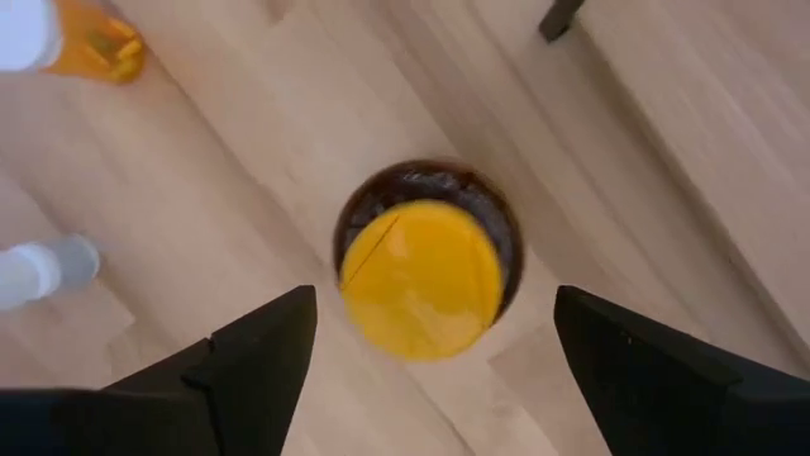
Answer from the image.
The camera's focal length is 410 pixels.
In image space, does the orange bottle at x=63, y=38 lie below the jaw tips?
No.

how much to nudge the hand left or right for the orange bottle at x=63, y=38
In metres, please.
Left: 0.175m.

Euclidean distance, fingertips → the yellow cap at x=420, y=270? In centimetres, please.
Around 1.0cm.

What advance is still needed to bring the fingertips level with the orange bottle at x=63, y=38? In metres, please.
Around 0.121m.

